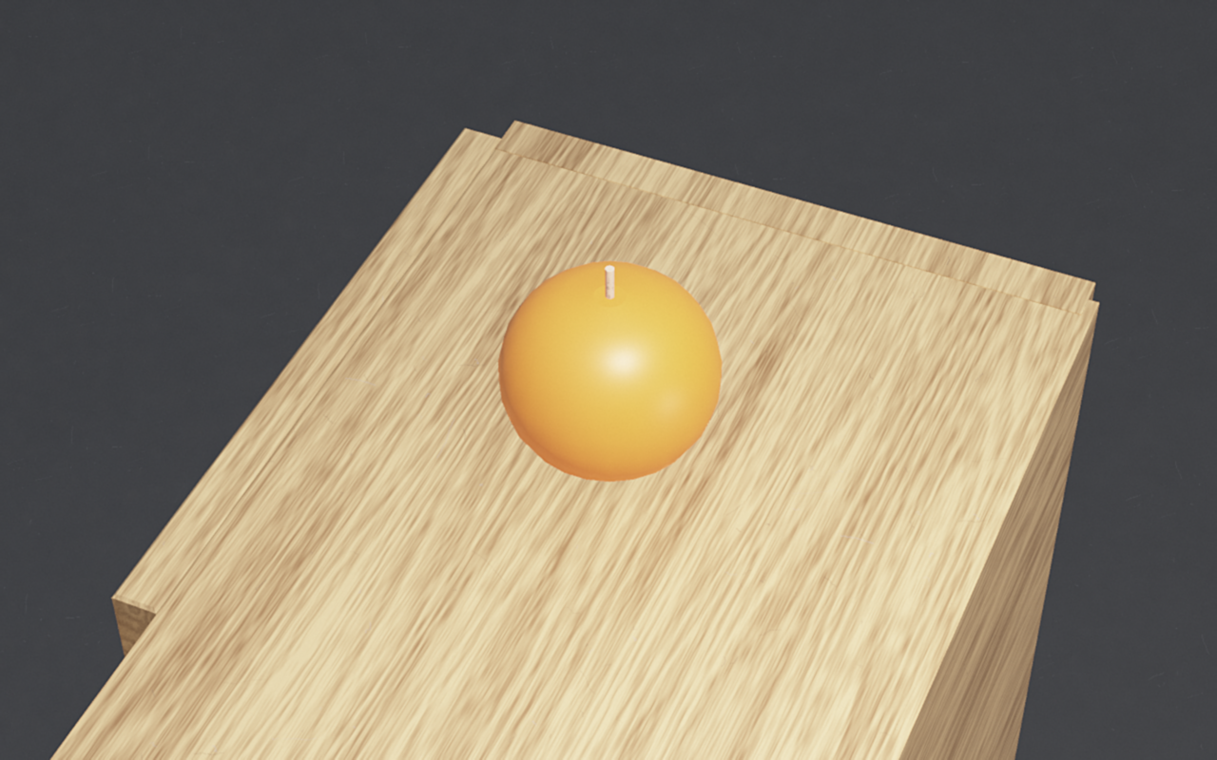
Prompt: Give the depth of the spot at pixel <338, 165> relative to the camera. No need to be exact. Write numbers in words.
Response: two hundred sixty-six centimetres

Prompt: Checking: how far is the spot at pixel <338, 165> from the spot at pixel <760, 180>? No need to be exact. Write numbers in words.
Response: forty-four centimetres

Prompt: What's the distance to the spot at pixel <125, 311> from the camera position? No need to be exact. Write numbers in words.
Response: two hundred fifty-one centimetres

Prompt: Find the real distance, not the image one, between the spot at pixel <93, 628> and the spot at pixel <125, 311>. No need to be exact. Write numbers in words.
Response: forty-one centimetres

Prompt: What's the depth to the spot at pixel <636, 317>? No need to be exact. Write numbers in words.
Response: sixty-nine centimetres

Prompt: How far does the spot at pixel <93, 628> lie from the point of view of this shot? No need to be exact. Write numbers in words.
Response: two hundred twenty-two centimetres

